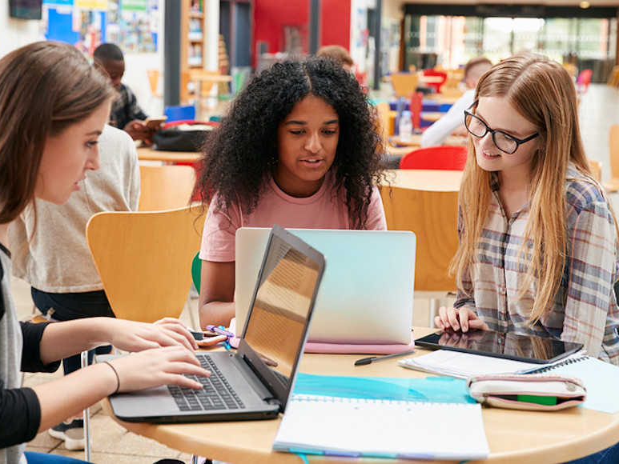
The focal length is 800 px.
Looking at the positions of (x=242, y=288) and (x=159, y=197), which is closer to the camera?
(x=242, y=288)

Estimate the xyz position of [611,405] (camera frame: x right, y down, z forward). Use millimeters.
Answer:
(497, 286, 1337)

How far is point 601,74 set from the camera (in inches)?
1259

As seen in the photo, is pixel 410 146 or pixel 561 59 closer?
pixel 410 146

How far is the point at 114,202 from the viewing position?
2783 millimetres

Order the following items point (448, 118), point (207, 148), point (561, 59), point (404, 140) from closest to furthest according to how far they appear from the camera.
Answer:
1. point (207, 148)
2. point (448, 118)
3. point (404, 140)
4. point (561, 59)

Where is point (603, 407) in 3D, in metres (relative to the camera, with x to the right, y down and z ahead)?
(0.48, 0.29, 1.32)

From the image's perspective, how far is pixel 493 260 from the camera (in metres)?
1.88

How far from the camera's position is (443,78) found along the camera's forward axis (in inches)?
628

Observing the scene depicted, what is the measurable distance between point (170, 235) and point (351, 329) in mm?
1198

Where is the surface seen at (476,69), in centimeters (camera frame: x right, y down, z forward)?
(129, -126, 622)

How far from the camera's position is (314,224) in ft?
6.94

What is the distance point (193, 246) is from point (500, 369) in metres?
1.45

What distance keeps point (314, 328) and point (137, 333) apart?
35 centimetres

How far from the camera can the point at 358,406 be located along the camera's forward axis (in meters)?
1.25

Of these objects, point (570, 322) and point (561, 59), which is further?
point (561, 59)

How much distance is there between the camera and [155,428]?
1.18 meters

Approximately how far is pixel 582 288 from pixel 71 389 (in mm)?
1096

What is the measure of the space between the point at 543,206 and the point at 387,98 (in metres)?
16.8

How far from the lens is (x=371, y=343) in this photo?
60.9 inches

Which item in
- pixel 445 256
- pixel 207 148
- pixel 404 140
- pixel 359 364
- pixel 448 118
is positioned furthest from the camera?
pixel 404 140

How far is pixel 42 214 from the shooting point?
8.54ft

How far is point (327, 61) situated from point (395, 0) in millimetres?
26218
